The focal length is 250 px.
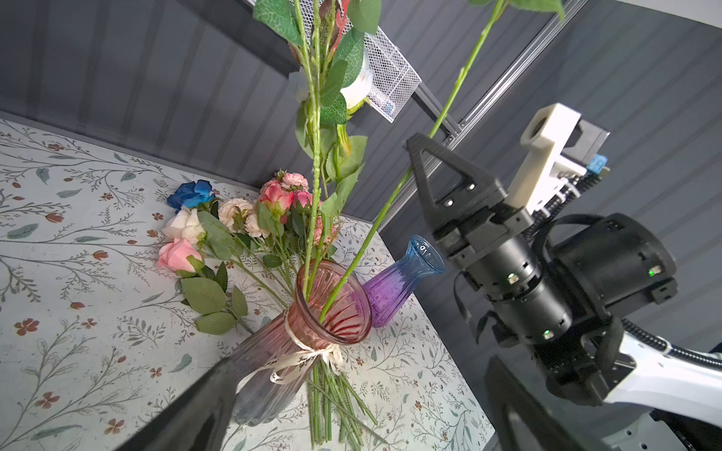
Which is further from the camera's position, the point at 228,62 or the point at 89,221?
the point at 228,62

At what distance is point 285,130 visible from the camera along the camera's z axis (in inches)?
25.48

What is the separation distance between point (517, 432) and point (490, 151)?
0.90 metres

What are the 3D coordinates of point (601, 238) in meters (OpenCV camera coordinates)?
(0.201, 0.010, 0.211)

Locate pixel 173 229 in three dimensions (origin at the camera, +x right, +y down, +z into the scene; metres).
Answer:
(-0.301, 0.005, 0.406)

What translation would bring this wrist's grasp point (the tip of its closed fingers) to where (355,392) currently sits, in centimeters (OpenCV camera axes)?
(-1.0, 23.2, 36.6)

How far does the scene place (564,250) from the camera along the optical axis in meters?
0.22

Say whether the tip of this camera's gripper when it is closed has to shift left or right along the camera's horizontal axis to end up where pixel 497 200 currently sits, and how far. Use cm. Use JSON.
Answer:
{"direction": "right", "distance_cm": 11.3}

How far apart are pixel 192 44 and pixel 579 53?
0.97 metres

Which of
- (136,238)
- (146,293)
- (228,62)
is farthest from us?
(228,62)

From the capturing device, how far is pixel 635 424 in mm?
344

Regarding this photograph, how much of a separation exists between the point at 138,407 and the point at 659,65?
1.16 metres

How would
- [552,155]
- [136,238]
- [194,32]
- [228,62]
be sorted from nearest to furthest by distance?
[552,155]
[136,238]
[194,32]
[228,62]

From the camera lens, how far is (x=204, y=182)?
473 millimetres

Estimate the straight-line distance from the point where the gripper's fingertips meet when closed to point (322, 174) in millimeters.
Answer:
193

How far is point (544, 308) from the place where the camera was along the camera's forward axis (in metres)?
0.22

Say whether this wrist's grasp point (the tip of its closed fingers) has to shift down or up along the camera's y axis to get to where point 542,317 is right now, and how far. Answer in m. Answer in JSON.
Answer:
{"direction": "down", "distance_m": 0.023}

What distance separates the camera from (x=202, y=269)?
407 mm

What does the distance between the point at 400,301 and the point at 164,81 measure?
0.63 metres

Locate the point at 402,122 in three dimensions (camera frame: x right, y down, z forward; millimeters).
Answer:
(129, -302, 791)

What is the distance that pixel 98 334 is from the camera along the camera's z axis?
29.7 cm

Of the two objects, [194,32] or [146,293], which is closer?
[146,293]

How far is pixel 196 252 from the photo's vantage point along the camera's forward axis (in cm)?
40.0

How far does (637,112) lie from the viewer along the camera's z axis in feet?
2.03

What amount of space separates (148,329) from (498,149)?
949 millimetres

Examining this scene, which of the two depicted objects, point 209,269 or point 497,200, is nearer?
point 497,200

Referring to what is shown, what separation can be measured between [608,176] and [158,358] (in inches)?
38.28
